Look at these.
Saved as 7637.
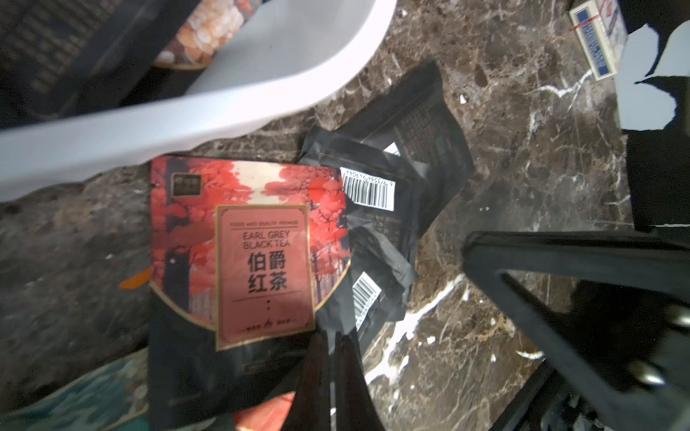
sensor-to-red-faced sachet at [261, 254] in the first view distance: 9.7 cm
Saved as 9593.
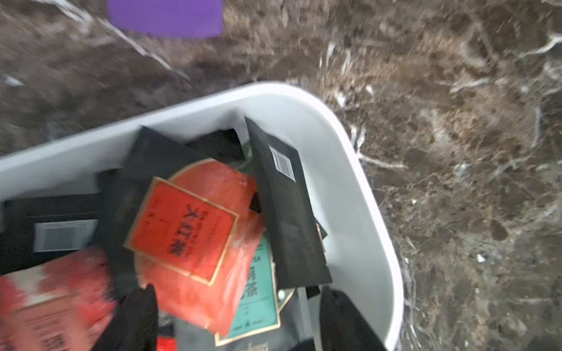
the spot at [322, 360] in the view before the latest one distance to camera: 7.8 cm
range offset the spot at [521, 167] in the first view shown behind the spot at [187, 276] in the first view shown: 12.5 cm
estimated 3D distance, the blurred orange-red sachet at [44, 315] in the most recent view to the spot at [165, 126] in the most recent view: 11.3 cm
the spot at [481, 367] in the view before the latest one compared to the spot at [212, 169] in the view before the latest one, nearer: the spot at [212, 169] in the view before the latest one
